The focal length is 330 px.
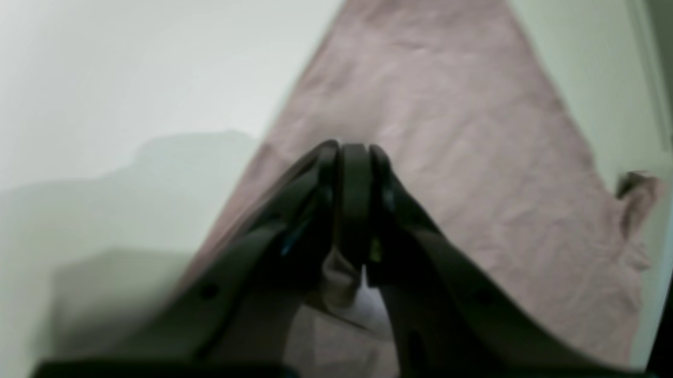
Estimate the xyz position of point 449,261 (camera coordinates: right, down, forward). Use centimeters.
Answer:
(2.5, 1.6, 7.0)

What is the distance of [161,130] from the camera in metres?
0.16

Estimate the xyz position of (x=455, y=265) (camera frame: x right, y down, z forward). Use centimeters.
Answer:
(2.6, 1.7, 6.9)

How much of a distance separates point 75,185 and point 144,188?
0.081 ft

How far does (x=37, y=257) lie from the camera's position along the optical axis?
0.14m

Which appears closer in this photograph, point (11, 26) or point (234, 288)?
point (234, 288)

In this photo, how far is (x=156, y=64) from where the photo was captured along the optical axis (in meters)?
0.15

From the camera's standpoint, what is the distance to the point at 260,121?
182mm

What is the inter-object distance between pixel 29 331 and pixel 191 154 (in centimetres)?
9.5

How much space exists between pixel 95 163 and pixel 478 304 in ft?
0.52

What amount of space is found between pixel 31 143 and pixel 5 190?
0.02 m

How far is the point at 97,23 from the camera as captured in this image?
0.469 feet

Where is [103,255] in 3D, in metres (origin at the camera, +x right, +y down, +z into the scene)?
(-0.101, 0.029, 0.148)

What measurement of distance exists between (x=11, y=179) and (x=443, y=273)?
16.2 centimetres

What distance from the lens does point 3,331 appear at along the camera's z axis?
132 mm

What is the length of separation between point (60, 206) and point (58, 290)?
3.5 cm

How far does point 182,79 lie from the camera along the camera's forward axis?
0.530 ft

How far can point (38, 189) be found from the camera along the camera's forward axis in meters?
0.14

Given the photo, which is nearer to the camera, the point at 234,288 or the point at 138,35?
the point at 234,288

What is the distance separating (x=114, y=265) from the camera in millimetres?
151

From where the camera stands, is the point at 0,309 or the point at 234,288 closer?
the point at 234,288
